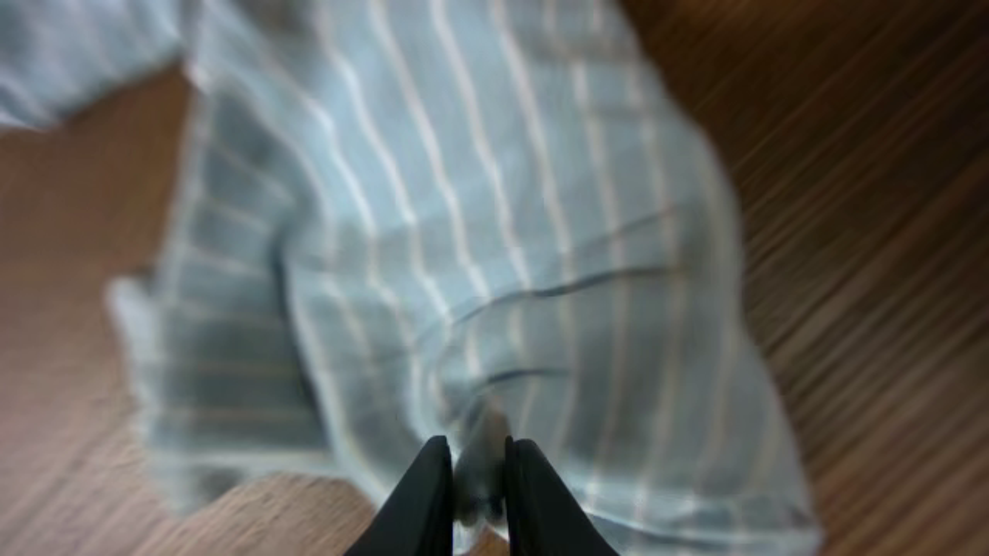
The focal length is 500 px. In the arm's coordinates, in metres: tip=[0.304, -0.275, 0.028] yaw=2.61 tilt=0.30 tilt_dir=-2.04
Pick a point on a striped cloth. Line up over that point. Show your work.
Striped cloth: at (455, 249)
Going straight down, the gripper lands at: (489, 446)
Error right in the picture: about -0.007 m
Error up in the picture: about 0.039 m
Picture right, in the arm's axes = (cos(yaw), sin(yaw)) = (cos(2.61), sin(2.61)) = (-0.862, 0.507)
Picture up, in the arm's axes = (-sin(yaw), cos(yaw)) = (-0.507, -0.862)
Move = error right * picture right + error up * picture up = -0.007 * (-0.862, 0.507) + 0.039 * (-0.507, -0.862) = (-0.014, -0.037) m
Goal = tip + move = (0.304, -0.275) + (-0.014, -0.037) = (0.290, -0.312) m
Length of the move = sqrt((-0.014)^2 + (-0.037)^2) = 0.040 m
Already lined up (within 0.02 m)? 0.040 >= 0.02, so no
